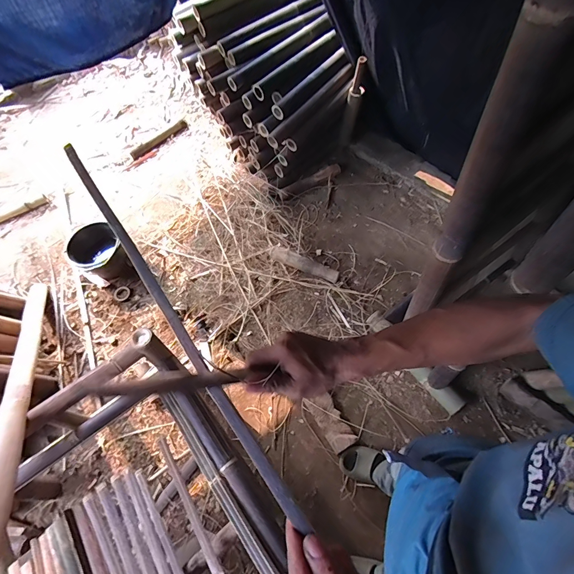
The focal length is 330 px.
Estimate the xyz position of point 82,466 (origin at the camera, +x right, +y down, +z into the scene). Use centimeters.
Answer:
(-80.6, 70.8, 131.7)

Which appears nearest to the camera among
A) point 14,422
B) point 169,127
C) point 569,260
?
point 569,260

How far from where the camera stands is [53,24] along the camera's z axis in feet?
4.756

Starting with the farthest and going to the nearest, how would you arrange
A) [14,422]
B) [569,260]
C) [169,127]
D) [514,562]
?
[169,127], [14,422], [569,260], [514,562]

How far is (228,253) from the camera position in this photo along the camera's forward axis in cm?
175.1

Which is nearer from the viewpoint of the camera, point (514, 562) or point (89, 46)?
point (514, 562)

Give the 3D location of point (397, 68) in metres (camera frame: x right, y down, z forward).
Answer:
(0.478, -0.948, 1.449)

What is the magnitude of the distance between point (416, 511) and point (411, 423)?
3.144ft

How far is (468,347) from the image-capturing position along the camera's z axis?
38.2cm

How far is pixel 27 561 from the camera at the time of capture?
89.9cm

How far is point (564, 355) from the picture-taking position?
1.021 ft

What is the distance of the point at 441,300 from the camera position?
144.9 centimetres

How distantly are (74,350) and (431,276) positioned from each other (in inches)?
61.64

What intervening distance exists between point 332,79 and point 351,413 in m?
1.569

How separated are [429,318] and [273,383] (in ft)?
0.658

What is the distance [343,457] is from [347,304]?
2.141 ft

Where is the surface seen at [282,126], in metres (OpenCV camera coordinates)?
(-0.020, -0.773, 1.611)

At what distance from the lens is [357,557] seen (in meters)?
1.102

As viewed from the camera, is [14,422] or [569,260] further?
[14,422]

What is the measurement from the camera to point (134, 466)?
4.285 feet

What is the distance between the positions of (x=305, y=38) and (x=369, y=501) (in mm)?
2077

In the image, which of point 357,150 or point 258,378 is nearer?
point 258,378

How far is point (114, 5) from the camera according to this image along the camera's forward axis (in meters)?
1.550
